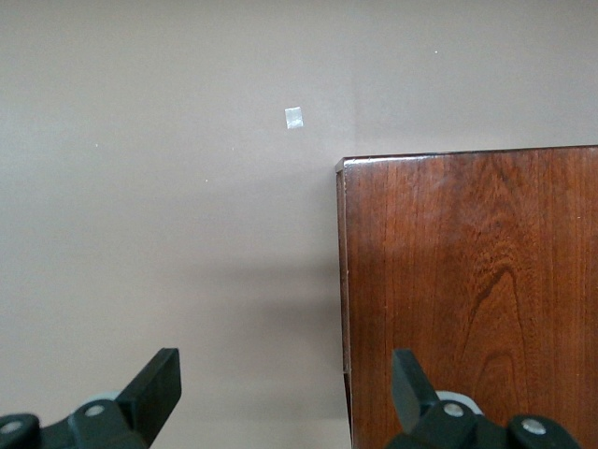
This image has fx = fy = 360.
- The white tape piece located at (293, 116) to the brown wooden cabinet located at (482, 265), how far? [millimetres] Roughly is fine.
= 339
